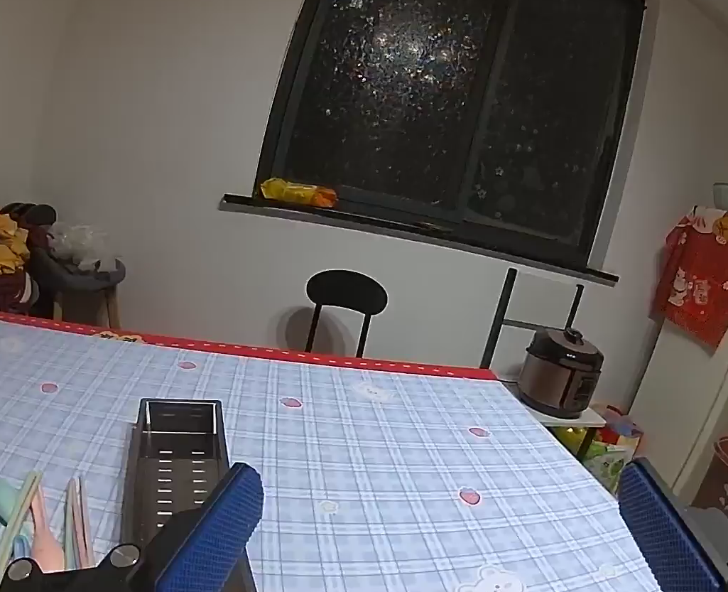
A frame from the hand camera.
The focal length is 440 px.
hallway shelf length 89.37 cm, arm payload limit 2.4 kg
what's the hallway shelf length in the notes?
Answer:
89.37 cm
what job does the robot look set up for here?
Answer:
It looks like sorting the pastel utensils into the black slotted tray.
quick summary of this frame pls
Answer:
A gripper is over a table with a blue checked cloth, holding a black slotted tray and pastel utensils, with a chair, a dark window and an electric cooker behind.
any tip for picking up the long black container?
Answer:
Grip it by one of its side walls and lift it level so nothing tips out.
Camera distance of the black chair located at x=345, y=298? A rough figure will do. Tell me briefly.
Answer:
Somewhere near 1.3 m.
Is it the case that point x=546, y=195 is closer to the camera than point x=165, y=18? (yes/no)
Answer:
No.
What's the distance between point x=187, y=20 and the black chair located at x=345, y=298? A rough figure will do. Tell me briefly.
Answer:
Looks like 1.1 m.
